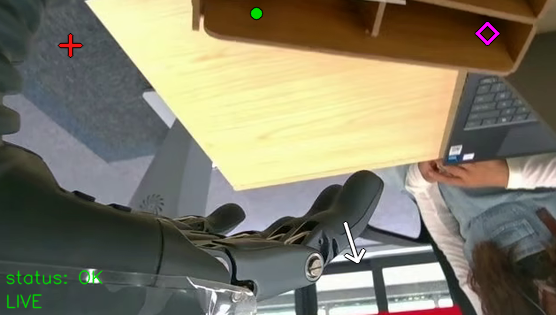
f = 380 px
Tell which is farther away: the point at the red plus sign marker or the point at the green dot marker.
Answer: point at the red plus sign marker
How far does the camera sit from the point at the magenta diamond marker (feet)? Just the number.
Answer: 0.8
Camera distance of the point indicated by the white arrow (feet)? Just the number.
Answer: 11.2
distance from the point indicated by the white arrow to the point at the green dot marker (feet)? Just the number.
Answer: 11.3
